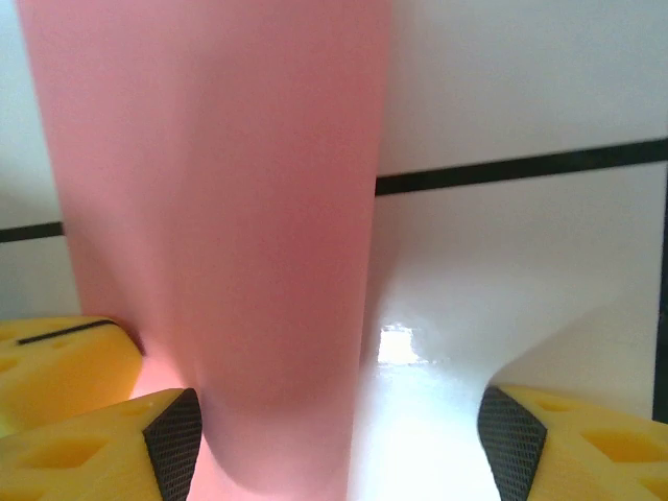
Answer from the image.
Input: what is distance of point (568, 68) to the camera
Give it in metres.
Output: ~0.067 metres
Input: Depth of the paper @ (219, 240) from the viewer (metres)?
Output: ~0.095 metres
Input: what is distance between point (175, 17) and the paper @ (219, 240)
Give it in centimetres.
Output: ~4.7 centimetres
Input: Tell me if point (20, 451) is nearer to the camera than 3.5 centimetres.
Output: no
